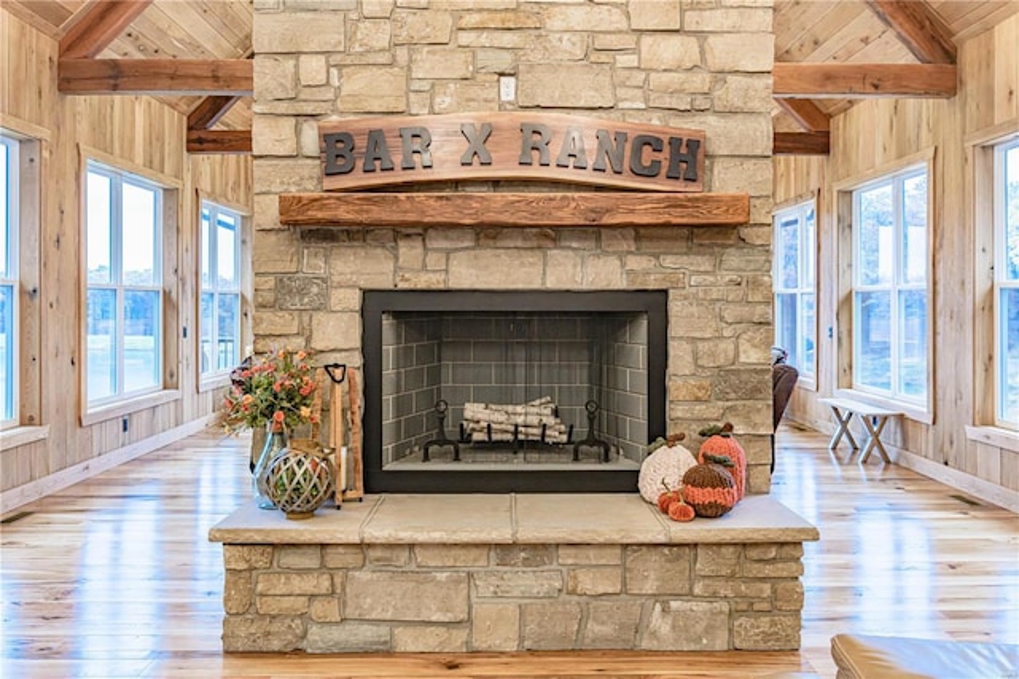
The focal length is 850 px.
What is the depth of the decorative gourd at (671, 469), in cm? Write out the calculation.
Opposite edges: (684, 434), (642, 499)
Physical size ≈ 30.6 cm
Apparent size = √((684 − 642)² + (499 − 434)²) = 77 px
Depth = focal length × physical size / apparent size = 850 × 30.6 / 77 = 337.8 cm
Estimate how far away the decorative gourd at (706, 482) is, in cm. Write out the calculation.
Opposite edges: (709, 454), (709, 518)
Physical size ≈ 23.5 cm
Apparent size = 518 − 454 = 64 px
Depth = focal length × physical size / apparent size = 850 × 23.5 / 64 = 312.1 cm
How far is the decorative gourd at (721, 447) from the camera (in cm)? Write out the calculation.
Opposite edges: (706, 426), (739, 501)
Physical size ≈ 32.8 cm
Apparent size = √((739 − 706)² + (501 − 426)²) = 82 px
Depth = focal length × physical size / apparent size = 850 × 32.8 / 82 = 340.0 cm
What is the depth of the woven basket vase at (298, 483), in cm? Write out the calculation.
Opposite edges: (297, 449), (297, 519)
Physical size ≈ 25.7 cm
Apparent size = 519 − 449 = 70 px
Depth = focal length × physical size / apparent size = 850 × 25.7 / 70 = 312.1 cm
